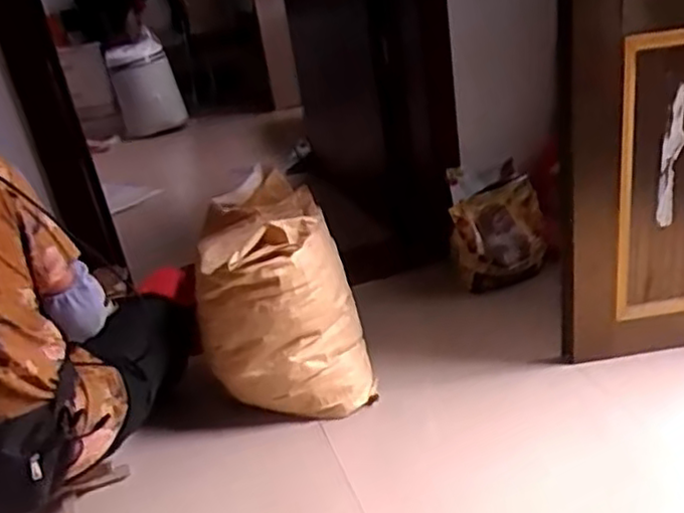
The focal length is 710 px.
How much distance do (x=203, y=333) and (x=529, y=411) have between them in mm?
723

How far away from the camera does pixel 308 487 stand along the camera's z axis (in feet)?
4.656

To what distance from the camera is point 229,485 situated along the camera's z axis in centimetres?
146.6

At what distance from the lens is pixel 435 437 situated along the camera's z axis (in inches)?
58.60

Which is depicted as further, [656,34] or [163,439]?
[163,439]

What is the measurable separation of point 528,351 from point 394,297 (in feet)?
1.549

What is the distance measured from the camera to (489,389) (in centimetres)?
159.0

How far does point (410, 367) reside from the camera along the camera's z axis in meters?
1.700

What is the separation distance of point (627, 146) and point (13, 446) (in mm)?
1238

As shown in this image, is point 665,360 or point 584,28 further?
point 665,360

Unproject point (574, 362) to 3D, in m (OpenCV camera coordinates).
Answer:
(0.546, 0.249, 1.595)

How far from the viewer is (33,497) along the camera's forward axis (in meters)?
1.166

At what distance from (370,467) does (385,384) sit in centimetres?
26.3

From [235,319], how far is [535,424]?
0.667 m

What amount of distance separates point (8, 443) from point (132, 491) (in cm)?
40.5

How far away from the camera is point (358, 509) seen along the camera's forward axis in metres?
1.337

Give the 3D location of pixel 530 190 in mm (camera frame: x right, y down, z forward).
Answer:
(539, -186, 1967)

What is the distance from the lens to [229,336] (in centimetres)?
153.1

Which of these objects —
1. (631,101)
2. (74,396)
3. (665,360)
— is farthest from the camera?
(665,360)

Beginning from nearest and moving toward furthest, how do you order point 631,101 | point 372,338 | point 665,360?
1. point 631,101
2. point 665,360
3. point 372,338

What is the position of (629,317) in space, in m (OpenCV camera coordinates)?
(0.659, 0.140, 1.552)

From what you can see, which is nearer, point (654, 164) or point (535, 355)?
point (654, 164)

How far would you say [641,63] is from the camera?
133.2 centimetres
